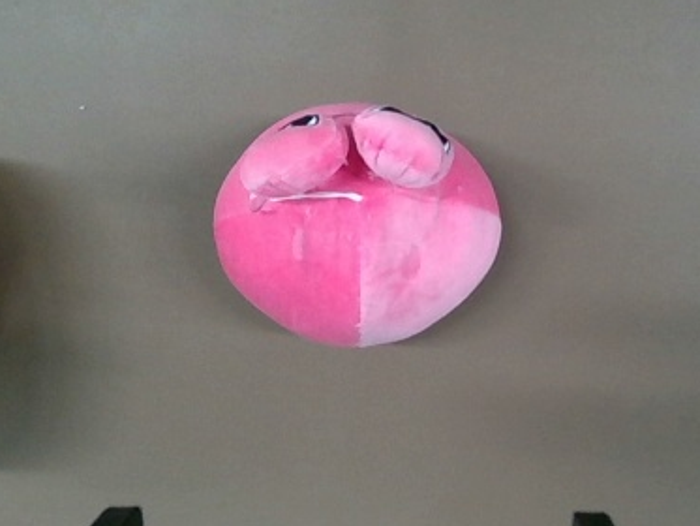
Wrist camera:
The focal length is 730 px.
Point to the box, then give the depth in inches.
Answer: This photo doesn't show any box.
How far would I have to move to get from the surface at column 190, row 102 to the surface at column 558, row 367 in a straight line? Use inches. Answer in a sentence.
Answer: The segment joining the surface at column 190, row 102 and the surface at column 558, row 367 has a length of 13.6 inches.
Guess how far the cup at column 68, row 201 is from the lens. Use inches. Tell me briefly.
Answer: This photo doesn't show any cup.
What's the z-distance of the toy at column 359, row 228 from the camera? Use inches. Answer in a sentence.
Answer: From the lens, the toy at column 359, row 228 is about 16.0 inches away.
